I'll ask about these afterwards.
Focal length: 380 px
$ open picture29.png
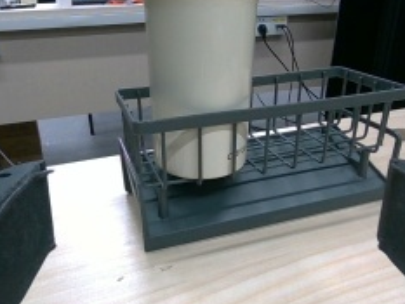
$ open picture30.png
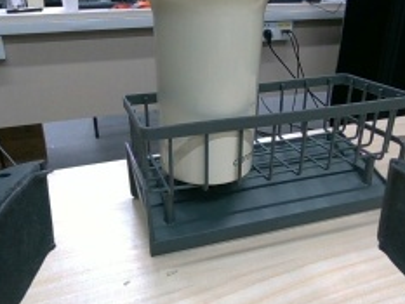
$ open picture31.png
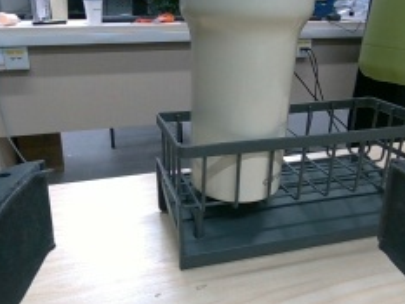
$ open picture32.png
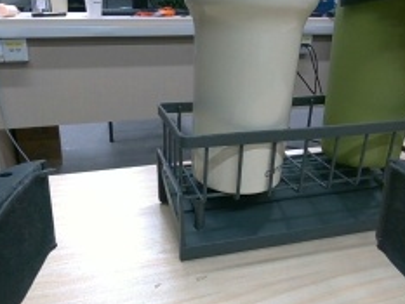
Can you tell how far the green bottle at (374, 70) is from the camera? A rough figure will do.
The green bottle at (374, 70) sits about 31 cm away.

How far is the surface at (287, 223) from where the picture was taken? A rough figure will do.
About 32 cm.

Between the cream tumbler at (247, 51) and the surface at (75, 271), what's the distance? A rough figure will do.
Approximately 20 cm.

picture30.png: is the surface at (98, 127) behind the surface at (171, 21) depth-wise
Yep.

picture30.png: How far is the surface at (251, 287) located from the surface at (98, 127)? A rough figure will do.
Roughly 226 cm in a straight line.

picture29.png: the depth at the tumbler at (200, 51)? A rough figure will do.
That's 25 cm.

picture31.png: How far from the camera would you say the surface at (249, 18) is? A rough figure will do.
I'd say 24 cm.

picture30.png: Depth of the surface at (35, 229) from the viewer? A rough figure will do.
Estimated at 8 cm.

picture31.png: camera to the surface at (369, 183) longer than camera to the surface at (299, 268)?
Yep.

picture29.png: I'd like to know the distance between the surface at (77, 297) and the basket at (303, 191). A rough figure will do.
~20 cm

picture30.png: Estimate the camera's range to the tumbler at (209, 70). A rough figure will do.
26 cm from the camera.

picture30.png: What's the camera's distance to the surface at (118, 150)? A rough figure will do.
208 cm from the camera.

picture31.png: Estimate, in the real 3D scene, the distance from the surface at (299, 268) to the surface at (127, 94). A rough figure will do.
135 cm

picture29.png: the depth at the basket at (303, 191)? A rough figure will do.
Depth: 33 cm.

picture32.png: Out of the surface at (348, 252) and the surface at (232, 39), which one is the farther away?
My answer is the surface at (348, 252).

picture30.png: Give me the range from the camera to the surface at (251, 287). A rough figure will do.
It's 26 cm away.

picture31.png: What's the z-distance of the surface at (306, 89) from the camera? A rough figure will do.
Around 178 cm.

